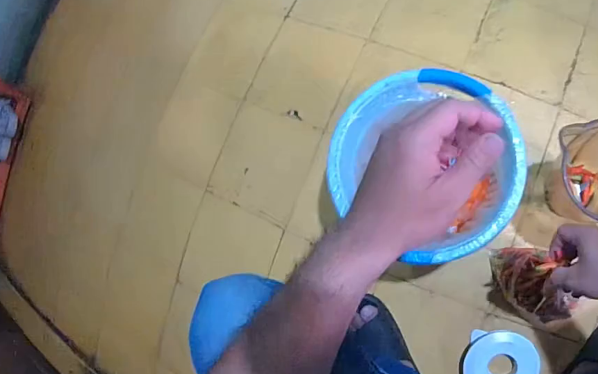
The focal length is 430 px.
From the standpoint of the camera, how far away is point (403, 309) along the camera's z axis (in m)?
0.71

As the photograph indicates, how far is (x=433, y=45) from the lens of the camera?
2.493 ft

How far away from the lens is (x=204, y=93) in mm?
918

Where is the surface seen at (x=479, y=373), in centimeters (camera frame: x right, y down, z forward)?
(28.5, 32.1, 63.2)

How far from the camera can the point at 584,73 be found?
2.113 ft

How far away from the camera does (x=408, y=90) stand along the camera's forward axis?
0.52 m

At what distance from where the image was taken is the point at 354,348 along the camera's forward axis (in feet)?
1.34

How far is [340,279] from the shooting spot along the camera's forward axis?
0.968ft

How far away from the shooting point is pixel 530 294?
0.58 metres

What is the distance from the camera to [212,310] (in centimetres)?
38.9
